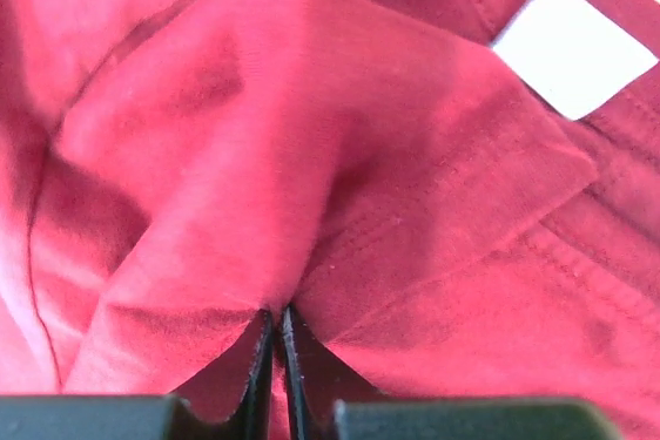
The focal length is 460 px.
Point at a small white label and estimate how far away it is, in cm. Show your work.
Pixel: (566, 51)
Edges: (521, 8), (616, 92)
Apparent span = √((616 − 521)² + (92 − 8)²) = 127 px
Physical span ≈ 3.2 cm
Distance = focal length × physical span ÷ apparent span = 460 × 3.2 ÷ 127 = 11.6 cm
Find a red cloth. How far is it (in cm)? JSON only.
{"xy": [152, 162], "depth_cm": 14.0}
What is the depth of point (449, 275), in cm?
13.6
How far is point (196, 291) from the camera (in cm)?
14.5
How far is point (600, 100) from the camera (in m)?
0.114
